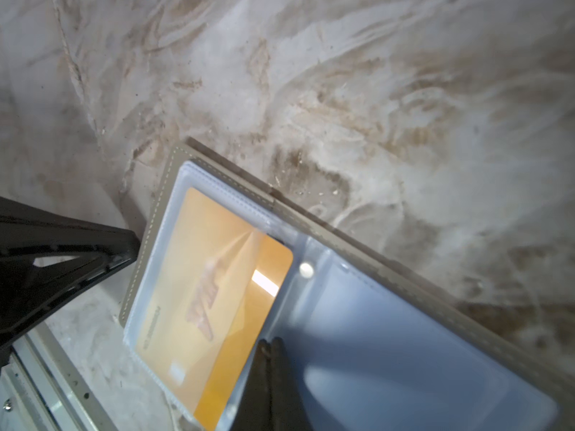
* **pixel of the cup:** not visible
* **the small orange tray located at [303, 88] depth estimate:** not in the image
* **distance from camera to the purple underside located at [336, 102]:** not in frame
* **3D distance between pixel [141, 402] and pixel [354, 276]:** 6 in
